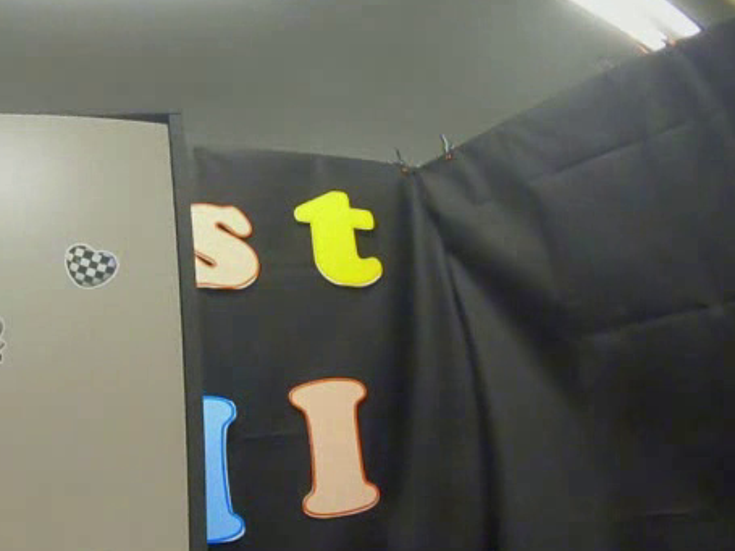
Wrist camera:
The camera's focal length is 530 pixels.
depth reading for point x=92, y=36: 71 inches
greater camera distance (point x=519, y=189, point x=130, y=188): point x=519, y=189
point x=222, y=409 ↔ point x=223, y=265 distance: 13 inches
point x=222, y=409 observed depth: 34 inches
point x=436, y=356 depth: 44 inches
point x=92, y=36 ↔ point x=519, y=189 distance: 72 inches
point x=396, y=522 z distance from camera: 37 inches
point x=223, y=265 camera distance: 40 inches
